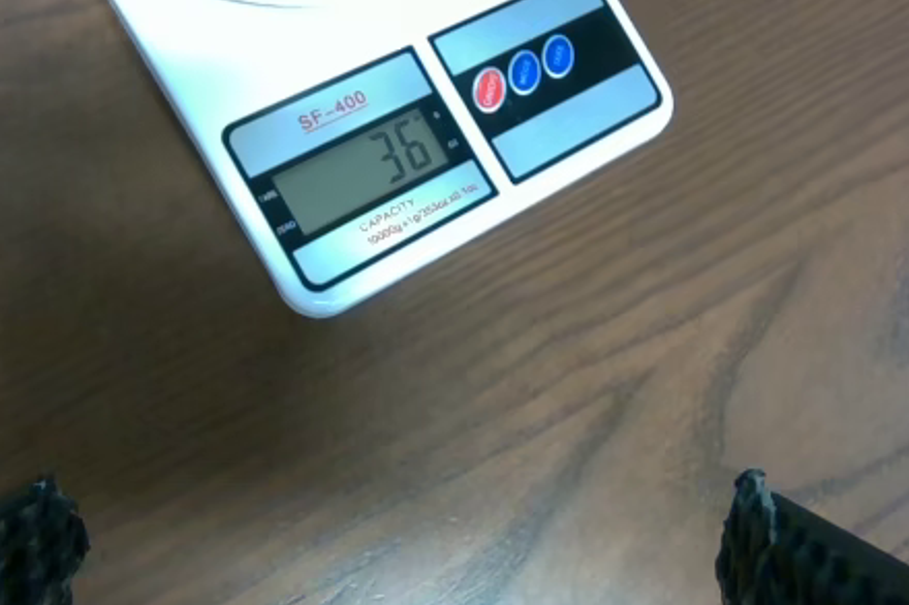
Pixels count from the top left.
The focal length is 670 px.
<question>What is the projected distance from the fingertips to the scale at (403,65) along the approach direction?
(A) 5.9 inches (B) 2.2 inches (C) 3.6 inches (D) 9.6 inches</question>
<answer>(A)</answer>
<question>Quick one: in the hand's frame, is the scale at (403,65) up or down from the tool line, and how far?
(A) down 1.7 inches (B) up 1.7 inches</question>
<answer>(B)</answer>
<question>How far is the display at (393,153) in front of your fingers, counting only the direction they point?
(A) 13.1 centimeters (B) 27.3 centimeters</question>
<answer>(A)</answer>
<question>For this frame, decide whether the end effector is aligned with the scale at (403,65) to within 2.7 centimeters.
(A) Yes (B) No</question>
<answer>(B)</answer>
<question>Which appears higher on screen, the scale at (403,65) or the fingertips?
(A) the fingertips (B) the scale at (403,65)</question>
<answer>(B)</answer>
